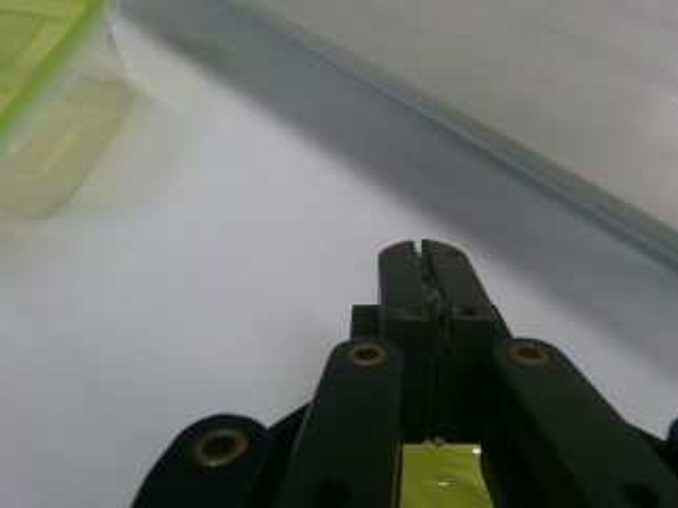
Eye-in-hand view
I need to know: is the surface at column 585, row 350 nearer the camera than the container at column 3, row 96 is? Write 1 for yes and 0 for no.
1
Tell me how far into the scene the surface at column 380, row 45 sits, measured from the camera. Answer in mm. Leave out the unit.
209
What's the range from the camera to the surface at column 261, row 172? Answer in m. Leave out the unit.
0.205
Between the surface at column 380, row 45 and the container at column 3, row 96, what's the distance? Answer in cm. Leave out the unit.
15.0
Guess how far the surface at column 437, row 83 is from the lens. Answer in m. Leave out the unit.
0.194
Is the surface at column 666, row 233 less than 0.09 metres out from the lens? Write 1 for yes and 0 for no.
0
